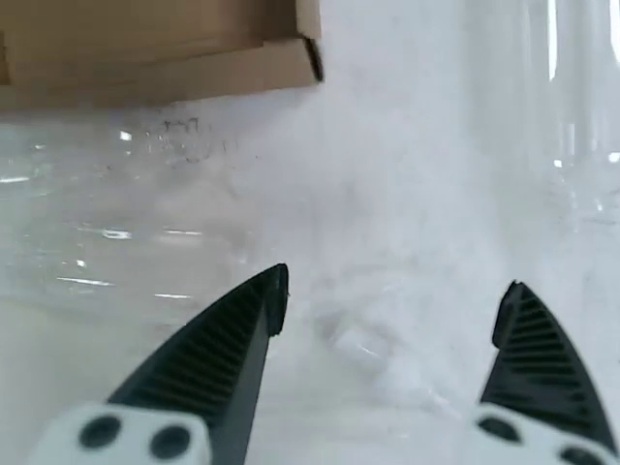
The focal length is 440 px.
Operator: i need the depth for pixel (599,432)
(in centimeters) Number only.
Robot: 7.5
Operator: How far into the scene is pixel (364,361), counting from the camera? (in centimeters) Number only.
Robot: 20.3
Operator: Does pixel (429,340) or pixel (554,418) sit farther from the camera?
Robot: pixel (429,340)
